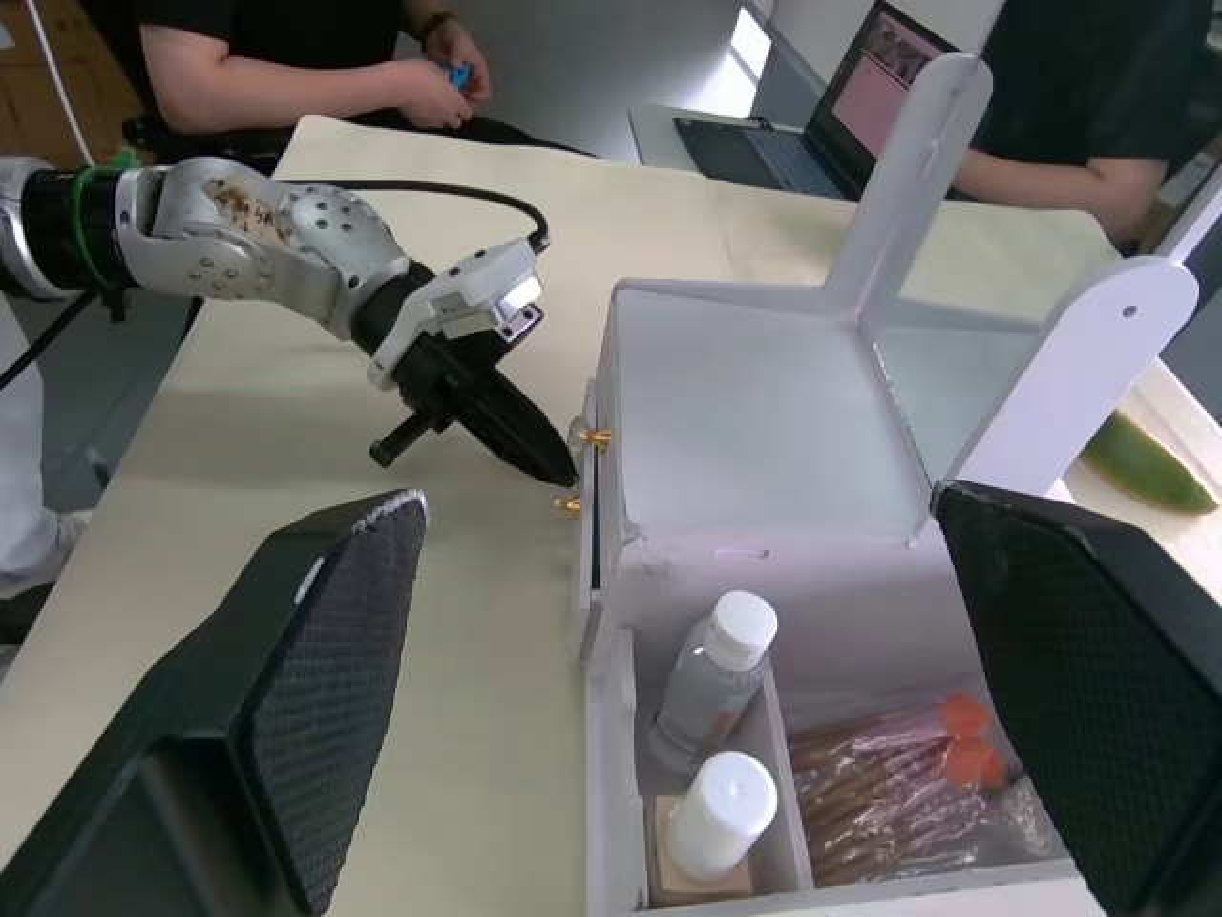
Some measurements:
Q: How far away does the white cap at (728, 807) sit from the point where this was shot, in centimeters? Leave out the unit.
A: 22.0
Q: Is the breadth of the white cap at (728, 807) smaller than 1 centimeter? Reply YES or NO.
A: NO
